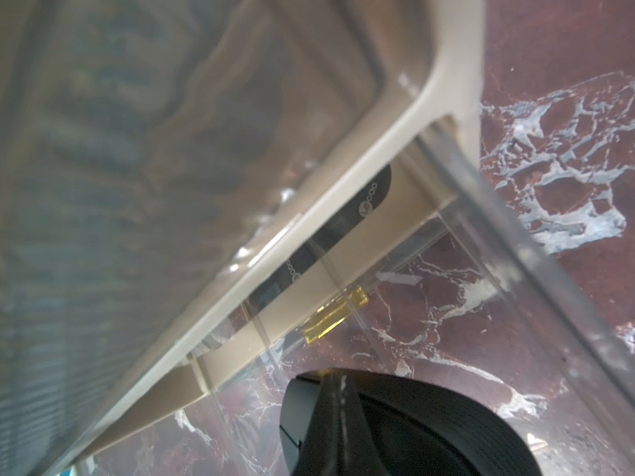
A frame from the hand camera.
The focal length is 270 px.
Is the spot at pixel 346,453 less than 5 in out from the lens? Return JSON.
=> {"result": true}
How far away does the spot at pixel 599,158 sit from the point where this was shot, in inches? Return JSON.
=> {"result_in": 5.6}
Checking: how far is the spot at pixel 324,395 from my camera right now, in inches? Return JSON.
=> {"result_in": 3.2}
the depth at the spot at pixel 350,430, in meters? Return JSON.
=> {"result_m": 0.068}
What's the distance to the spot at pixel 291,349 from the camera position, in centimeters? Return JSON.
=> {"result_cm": 24.9}
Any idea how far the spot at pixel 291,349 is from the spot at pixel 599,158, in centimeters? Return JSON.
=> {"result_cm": 25.5}
